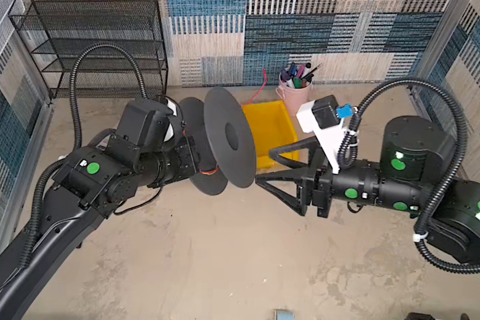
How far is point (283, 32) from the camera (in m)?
1.13
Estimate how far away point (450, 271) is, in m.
0.41
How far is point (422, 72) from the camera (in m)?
1.23
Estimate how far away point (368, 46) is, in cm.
118.0
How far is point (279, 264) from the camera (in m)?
0.88
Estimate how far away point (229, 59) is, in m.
1.20
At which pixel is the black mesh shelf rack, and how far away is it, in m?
(92, 35), 1.122 m
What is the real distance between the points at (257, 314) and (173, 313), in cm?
17.7
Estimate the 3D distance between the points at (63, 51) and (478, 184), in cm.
107.0
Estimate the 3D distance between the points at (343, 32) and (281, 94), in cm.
26.4
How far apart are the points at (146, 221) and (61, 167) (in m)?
0.51
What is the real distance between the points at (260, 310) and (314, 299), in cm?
12.2
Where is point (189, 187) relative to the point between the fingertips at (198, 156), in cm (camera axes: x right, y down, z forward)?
-1.5, 5.2, -3.0
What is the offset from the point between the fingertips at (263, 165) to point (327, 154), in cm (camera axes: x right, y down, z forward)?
7.1, -2.2, -7.4
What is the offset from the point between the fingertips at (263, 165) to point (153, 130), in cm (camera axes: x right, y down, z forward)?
-15.3, -5.1, -3.8
